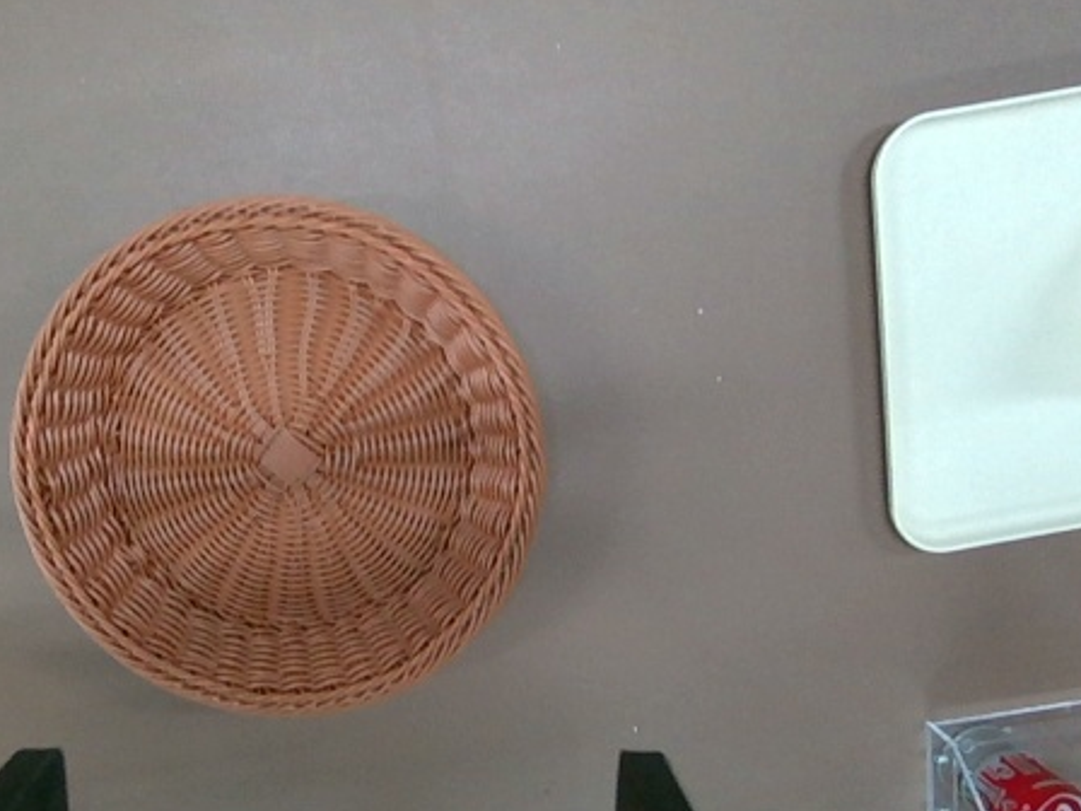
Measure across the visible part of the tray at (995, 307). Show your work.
True span ≈ 26.8 cm
Edge pixels: (1024, 96), (1049, 535)
Apparent span = √((1049 − 1024)² + (535 − 96)²) = 440 px
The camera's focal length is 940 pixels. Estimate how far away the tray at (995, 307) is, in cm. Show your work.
Distance = focal length × true span ÷ apparent span = 940 × 26.8 ÷ 440 = 57.3 cm
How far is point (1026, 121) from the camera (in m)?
0.540
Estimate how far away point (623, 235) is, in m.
0.550
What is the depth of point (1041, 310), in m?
0.564
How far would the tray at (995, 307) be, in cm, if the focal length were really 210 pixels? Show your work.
Distance = focal length × true span ÷ apparent span = 210 × 26.8 ÷ 440 = 12.8 cm
